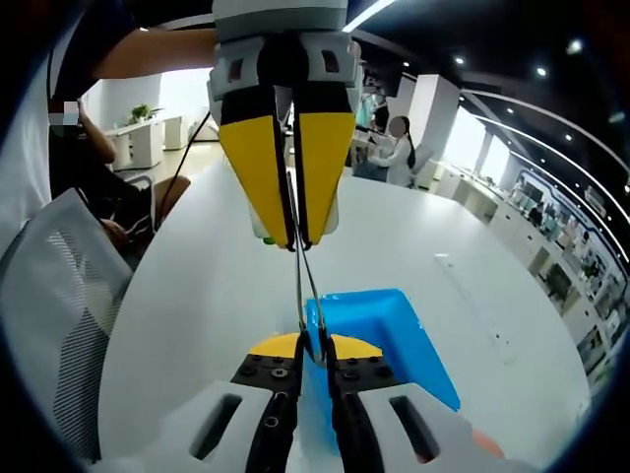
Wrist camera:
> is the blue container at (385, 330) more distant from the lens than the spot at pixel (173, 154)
No
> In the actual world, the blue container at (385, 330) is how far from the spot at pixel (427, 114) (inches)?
165.3 in
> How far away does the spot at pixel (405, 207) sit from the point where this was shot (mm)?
629 mm
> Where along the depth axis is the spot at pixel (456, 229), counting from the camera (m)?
0.604 m
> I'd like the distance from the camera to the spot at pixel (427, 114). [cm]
298.0 cm
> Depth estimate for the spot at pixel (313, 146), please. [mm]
73 mm
